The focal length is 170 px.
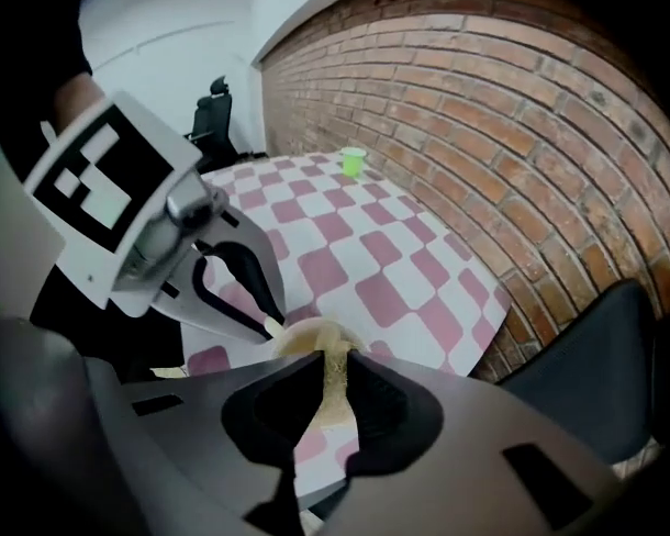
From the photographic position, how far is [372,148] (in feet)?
1.72

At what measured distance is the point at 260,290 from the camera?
0.15 m

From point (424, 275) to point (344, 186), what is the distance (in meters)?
0.33

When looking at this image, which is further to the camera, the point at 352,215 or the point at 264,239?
the point at 352,215

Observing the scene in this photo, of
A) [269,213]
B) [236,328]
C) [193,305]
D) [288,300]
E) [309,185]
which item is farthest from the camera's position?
[309,185]

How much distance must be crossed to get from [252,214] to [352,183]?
0.30m

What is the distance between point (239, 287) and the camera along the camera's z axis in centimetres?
24.1

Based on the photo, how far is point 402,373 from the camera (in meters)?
0.07

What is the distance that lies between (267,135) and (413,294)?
2582 mm

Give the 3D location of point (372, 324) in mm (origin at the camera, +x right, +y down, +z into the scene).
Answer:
(57, 85, 237)

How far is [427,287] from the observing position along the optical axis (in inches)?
11.24

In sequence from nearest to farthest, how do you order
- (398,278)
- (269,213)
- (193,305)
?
(193,305) < (398,278) < (269,213)

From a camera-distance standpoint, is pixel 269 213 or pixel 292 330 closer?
pixel 292 330

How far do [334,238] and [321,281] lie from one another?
4.02 inches

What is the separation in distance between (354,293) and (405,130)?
49.8 cm

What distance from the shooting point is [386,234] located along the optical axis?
13.88 inches

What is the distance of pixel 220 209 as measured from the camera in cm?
10.4

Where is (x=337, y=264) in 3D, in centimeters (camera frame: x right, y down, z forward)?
(0.5, -0.7, 29.3)

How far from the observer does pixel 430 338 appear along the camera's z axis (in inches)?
9.06

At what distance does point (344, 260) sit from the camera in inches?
11.75

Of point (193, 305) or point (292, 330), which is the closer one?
point (193, 305)

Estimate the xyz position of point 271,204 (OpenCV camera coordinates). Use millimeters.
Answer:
(-153, -154, 375)

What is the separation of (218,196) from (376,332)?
24.4 centimetres
